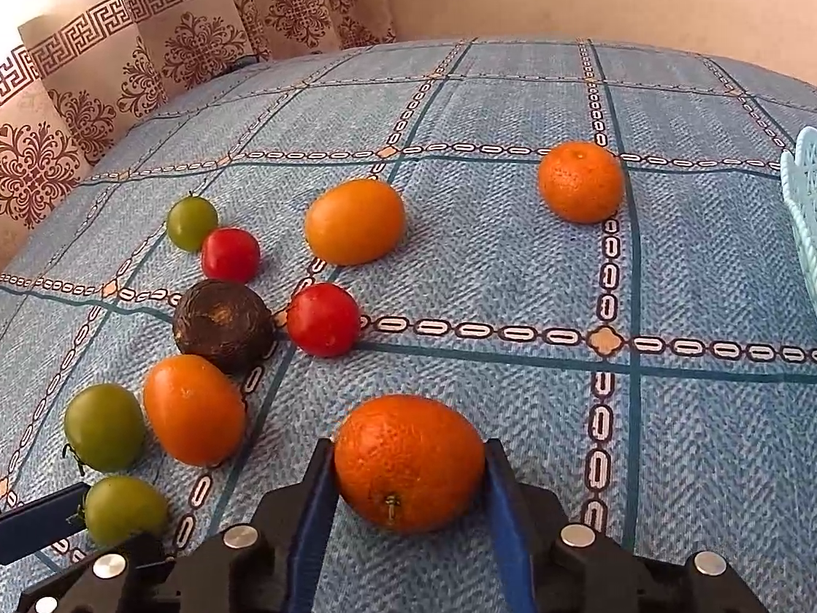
Would the NumPy slice img[:, :img.shape[1] // 2] include the dark brown fruit located at 221,318?
Yes.
If a printed copy of the photo were rotated by 180 degrees once, where would the blue checked cloth located at 647,367 be, right or left?
Left.
